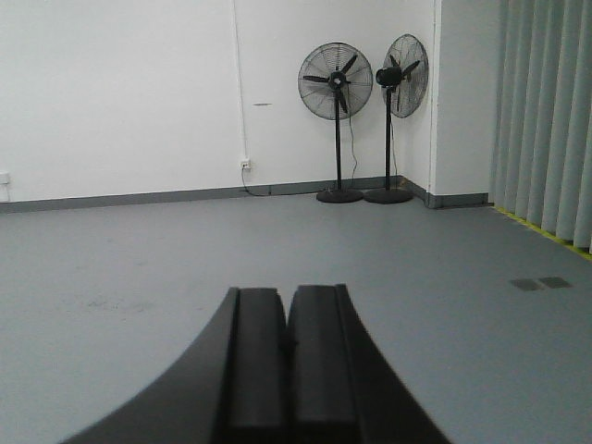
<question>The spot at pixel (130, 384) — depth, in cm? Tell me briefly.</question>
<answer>The estimated depth of the spot at pixel (130, 384) from the camera is 160.0 cm.</answer>
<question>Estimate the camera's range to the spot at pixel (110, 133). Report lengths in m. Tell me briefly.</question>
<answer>In camera coordinates, the spot at pixel (110, 133) has a depth of 3.936 m.</answer>
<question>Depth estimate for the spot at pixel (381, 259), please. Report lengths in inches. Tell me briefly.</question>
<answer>The spot at pixel (381, 259) is at a depth of 99.2 in.</answer>
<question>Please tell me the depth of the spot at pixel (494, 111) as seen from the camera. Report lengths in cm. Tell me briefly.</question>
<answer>In camera coordinates, the spot at pixel (494, 111) has a depth of 318.0 cm.</answer>
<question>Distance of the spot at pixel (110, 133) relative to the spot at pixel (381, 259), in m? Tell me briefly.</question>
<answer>distance from the spot at pixel (381, 259) to the spot at pixel (110, 133) is roughly 2.632 m</answer>
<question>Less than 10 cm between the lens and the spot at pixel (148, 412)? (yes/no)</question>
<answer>yes</answer>
